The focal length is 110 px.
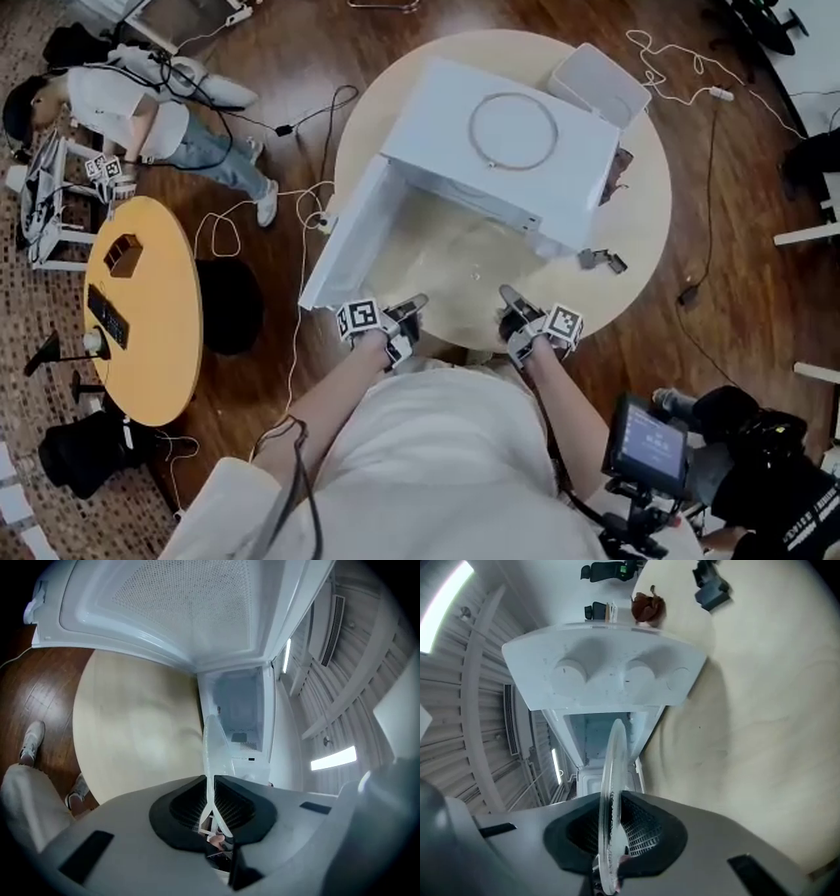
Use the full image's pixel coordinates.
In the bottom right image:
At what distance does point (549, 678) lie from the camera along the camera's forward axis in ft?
0.313

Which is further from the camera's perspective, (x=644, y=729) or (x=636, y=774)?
(x=636, y=774)

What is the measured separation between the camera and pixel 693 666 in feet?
0.446

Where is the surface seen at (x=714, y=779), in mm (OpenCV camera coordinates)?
(128, 75, 142)

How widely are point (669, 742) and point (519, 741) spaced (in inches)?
111.92

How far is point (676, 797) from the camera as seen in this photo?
0.744 ft

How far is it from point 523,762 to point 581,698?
317.3 cm

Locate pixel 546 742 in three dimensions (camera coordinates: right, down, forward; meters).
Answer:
(-2.925, 0.487, 3.374)

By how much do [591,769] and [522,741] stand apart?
261.8 centimetres

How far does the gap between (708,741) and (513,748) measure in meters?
2.840

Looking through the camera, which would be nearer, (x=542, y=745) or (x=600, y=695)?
(x=600, y=695)

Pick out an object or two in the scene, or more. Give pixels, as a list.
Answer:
- plate [613,763]

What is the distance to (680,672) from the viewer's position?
139mm

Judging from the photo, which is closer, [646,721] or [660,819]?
[660,819]

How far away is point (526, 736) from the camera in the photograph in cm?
201.3

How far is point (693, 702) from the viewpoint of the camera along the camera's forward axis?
18.6cm

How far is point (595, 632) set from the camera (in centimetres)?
8.5

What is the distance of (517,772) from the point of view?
181.3 cm
